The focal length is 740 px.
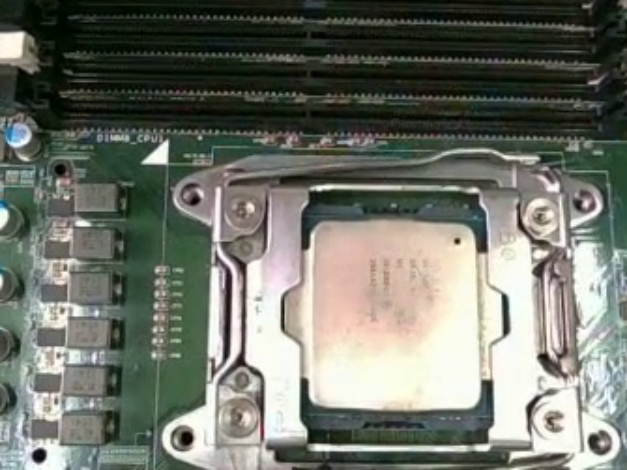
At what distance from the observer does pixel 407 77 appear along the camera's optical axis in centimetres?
18.3

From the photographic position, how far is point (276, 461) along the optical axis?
0.528 ft

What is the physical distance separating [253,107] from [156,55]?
2.9cm

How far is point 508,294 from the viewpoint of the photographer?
17.0cm

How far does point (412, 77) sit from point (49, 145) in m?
0.091

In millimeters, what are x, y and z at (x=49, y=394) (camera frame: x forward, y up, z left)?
(168, -36, 60)

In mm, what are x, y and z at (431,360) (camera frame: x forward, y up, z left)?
(166, -28, -26)

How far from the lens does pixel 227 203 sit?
17.2cm

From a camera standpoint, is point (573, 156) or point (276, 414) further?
point (573, 156)

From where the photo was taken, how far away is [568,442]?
0.548 ft

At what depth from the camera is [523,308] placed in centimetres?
17.0

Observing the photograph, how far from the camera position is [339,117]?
0.180 m

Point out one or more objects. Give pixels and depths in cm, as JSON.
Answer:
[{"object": "cpu cover", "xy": [390, 206], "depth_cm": 17.9}]

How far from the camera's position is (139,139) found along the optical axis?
180 mm

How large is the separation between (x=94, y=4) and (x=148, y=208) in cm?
5.3

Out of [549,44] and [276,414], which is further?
[549,44]

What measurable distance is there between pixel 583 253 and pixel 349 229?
0.058m
